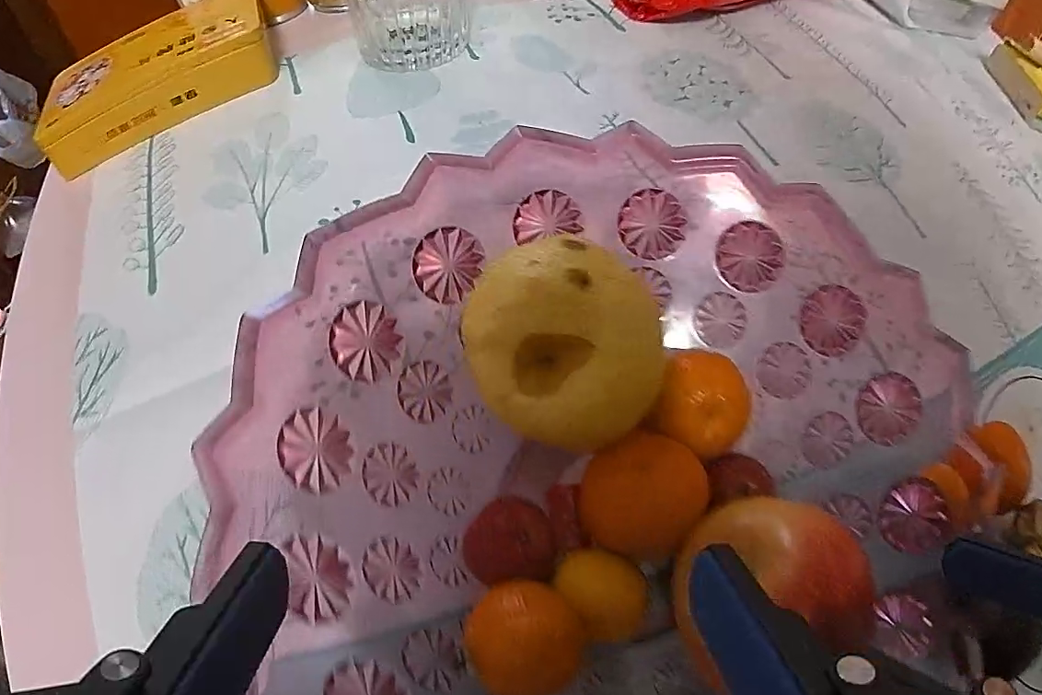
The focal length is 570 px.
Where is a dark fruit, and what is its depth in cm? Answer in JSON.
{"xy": [508, 541], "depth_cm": 18.3}
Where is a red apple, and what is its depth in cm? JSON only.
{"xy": [799, 554], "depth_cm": 13.8}
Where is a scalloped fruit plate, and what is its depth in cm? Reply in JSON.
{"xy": [354, 450], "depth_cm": 19.5}
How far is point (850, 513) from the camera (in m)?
0.18
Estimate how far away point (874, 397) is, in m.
0.19
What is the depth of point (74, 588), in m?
0.21
